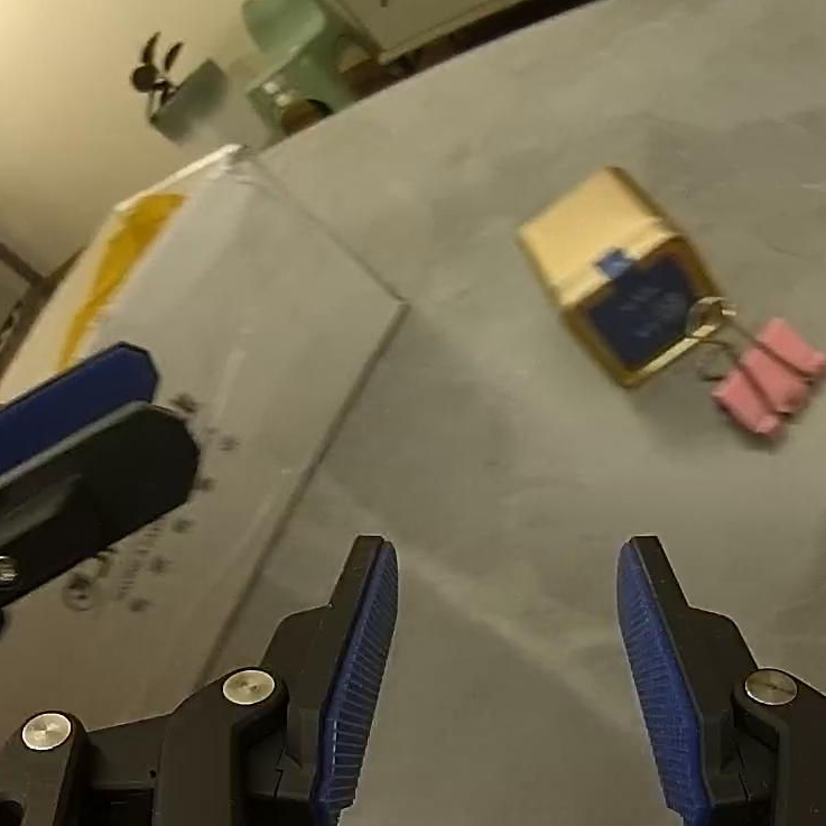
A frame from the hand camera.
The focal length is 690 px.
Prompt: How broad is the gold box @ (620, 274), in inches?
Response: Roughly 1.7in.

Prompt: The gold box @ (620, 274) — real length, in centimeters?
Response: Roughly 6.7cm.

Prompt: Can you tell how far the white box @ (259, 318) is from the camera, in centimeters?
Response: Roughly 29.1cm.

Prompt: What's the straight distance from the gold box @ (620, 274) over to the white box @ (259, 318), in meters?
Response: Roughly 0.167m.

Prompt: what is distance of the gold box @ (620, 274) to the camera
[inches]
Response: Roughly 8.0in.

